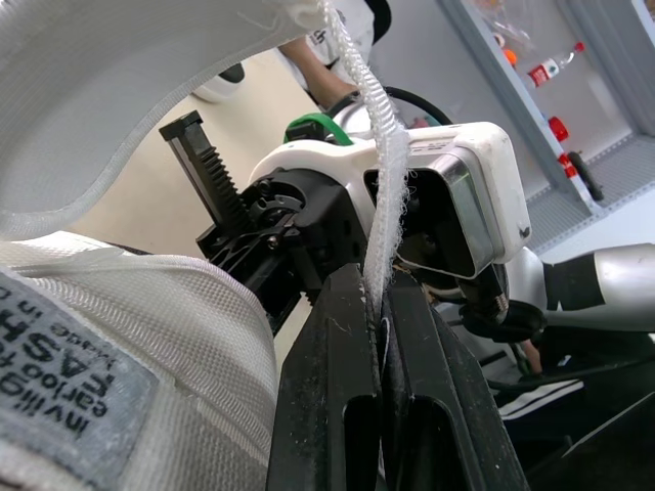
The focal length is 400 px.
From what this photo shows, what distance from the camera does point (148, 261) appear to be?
100 mm

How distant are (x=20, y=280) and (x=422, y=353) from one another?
7.0cm

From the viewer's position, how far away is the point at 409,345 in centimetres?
6.7

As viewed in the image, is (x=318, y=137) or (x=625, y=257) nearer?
(x=318, y=137)

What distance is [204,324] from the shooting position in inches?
3.86

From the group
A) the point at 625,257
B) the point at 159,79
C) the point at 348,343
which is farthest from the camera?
the point at 625,257

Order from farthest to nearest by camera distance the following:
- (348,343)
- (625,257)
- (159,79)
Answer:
(625,257) > (159,79) > (348,343)

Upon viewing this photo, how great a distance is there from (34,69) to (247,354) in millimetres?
74

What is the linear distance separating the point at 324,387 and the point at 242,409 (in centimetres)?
3.8

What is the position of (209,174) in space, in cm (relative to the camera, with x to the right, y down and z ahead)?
(-4.1, -2.5, 13.6)

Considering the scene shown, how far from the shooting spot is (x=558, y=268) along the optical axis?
0.305 metres

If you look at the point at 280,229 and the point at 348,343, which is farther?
the point at 280,229

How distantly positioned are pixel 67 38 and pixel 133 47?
0.013 meters

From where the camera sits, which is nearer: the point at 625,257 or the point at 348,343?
the point at 348,343

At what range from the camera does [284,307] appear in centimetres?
14.4

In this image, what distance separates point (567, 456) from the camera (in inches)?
9.39

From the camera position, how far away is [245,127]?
344mm

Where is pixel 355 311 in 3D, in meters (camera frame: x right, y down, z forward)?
(0.005, 0.012, 0.073)

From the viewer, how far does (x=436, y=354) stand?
6.5cm

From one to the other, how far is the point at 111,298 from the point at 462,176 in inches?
3.70

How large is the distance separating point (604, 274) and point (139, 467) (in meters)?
0.316

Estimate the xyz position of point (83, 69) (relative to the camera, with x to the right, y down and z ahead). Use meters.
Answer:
(-0.050, -0.036, 0.081)

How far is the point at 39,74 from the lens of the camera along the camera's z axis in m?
0.075
